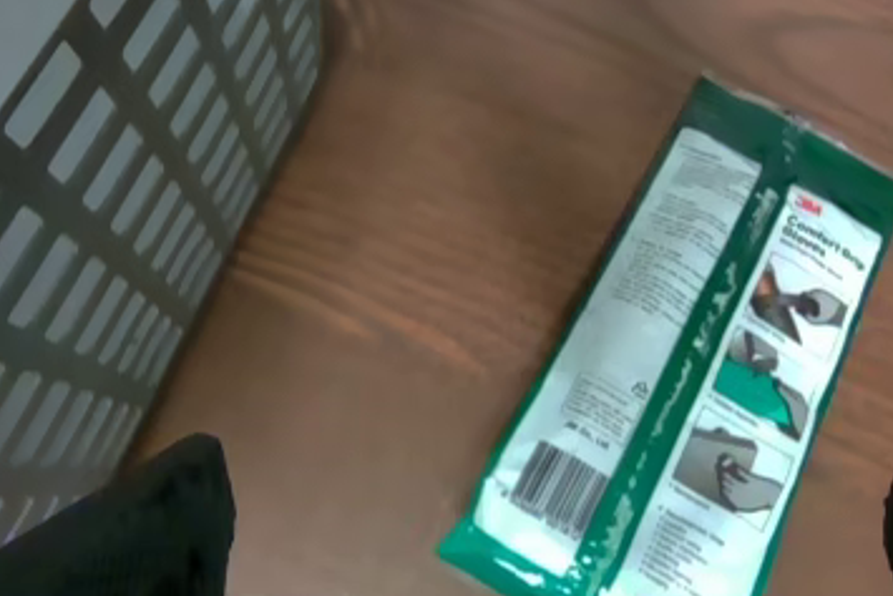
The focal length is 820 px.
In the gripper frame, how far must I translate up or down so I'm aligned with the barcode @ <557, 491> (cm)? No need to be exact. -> Down 20 cm
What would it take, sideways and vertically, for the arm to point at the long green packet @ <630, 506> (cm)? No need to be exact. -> Right 3 cm, then down 21 cm
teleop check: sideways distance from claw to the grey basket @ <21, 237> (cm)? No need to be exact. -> Left 13 cm
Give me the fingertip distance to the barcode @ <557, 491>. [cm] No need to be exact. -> 28 cm
